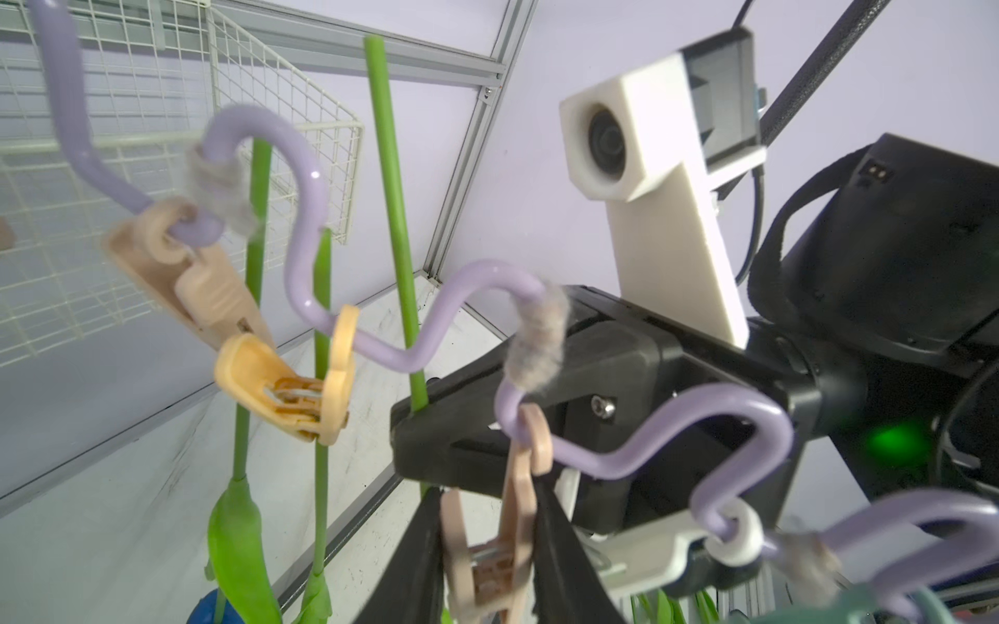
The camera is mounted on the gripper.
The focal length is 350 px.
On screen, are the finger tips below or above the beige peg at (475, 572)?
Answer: above
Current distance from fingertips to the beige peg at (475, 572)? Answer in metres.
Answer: 0.018 metres
